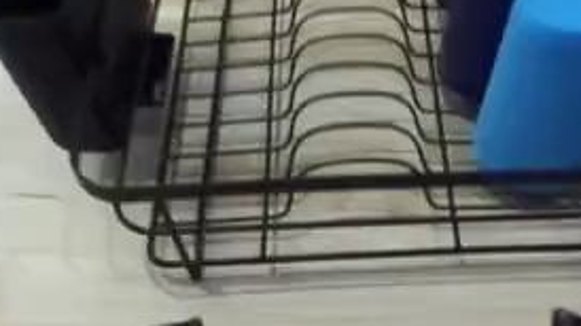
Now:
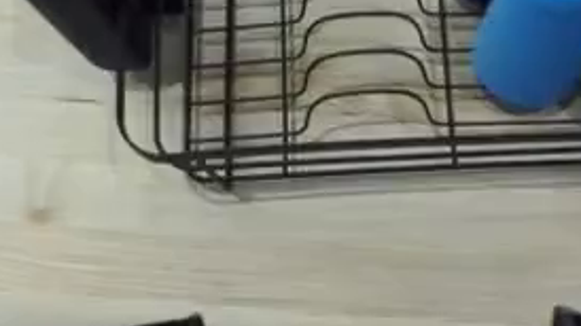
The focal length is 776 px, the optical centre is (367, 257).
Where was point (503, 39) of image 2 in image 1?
[507, 97]
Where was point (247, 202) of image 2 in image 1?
[215, 295]
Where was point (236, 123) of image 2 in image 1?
[210, 217]
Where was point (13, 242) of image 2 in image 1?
out of view
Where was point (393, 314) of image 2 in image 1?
out of view
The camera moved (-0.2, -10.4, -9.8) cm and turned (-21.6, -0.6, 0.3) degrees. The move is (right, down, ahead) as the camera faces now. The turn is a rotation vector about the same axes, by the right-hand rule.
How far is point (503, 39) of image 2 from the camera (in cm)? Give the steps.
In image 1: (507, 97)
Lens distortion: small
With the camera's turn undone = (507, 97) rotated by (21.6, 0.6, -0.3) degrees = (538, -254)
Parallax in y = -254 - 39 = -293 px
Pixels from centre = -254 - 257 = -511 px
Depth = (focal length * move down - pixels from centre * move ahead) / parallax = (776 * (-10.4) - (-511) * (-9.8)) / (-293) = (-8070.4 - 5007.8) / (-293) = -13078.2 / (-293) = 44.6 cm
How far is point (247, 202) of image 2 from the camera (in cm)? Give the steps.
In image 1: (215, 295)
Lens distortion: small
With the camera's turn undone = (215, 295) rotated by (21.6, 0.6, -0.3) degrees = (215, -6)
Parallax in y = -6 - 202 = -208 px
Pixels from centre = -6 - 257 = -263 px
Depth = (focal length * move down - pixels from centre * move ahead) / parallax = (776 * (-10.4) - (-263) * (-9.8)) / (-208) = (-8070.4 - 2577.4) / (-208) = -10647.8 / (-208) = 51.2 cm
